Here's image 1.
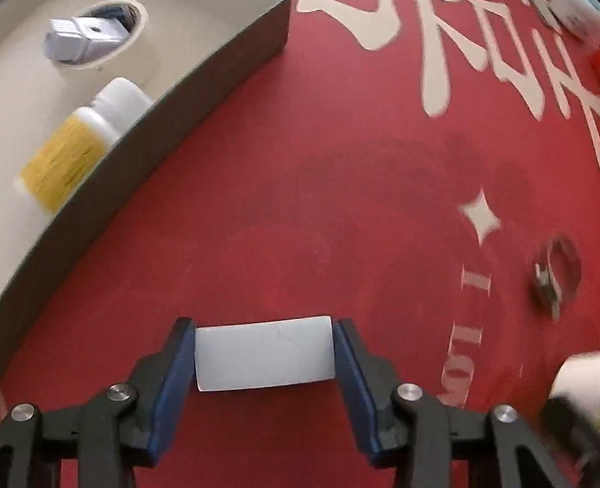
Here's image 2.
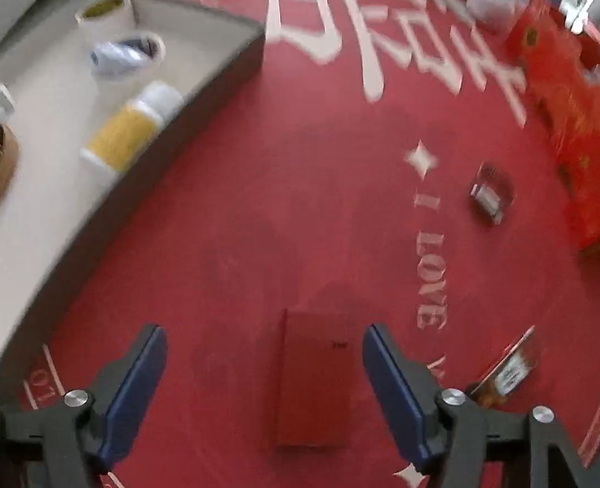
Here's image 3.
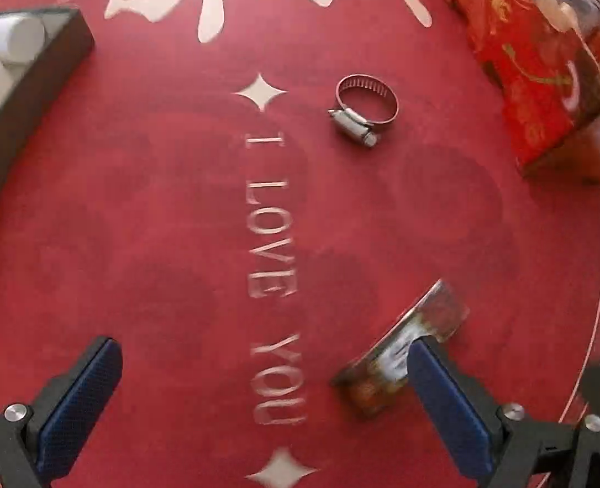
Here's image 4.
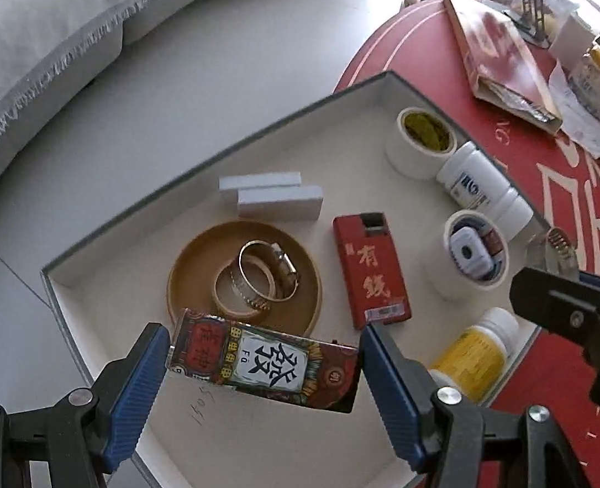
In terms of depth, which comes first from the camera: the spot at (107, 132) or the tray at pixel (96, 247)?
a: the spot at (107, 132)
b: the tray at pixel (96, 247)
b
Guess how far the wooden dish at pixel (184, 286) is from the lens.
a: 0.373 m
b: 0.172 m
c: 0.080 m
b
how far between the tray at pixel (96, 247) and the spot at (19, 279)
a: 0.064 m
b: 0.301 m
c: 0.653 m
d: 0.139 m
c
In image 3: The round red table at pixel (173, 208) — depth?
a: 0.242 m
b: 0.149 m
b
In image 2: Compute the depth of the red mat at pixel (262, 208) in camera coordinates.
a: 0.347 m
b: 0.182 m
b
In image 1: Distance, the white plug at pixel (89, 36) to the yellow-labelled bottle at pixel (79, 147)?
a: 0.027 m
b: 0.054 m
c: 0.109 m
b
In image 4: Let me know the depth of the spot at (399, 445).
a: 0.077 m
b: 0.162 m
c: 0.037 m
a
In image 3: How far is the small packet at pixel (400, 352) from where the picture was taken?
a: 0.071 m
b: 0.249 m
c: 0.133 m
c
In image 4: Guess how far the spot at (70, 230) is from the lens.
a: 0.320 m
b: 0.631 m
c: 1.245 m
b
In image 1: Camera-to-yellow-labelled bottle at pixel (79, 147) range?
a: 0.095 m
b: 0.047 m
a
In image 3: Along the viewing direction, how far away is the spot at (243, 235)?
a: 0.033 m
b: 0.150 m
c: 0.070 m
b
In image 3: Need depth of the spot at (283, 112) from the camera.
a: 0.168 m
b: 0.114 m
a
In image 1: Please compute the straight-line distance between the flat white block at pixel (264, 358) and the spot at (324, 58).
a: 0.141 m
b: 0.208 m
a
